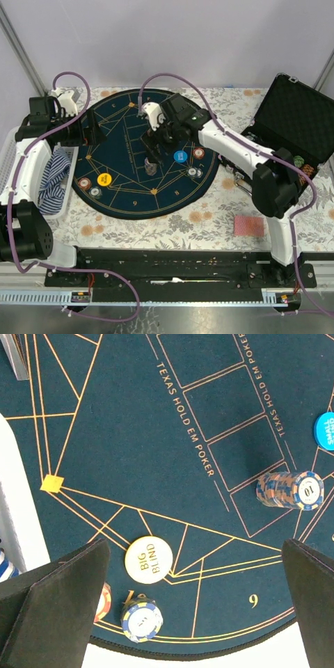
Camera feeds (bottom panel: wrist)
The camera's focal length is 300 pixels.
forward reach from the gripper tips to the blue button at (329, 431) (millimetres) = 247
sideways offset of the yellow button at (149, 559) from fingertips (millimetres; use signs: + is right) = -53
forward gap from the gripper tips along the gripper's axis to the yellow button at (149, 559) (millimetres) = 77
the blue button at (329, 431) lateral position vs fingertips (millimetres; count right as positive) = 173
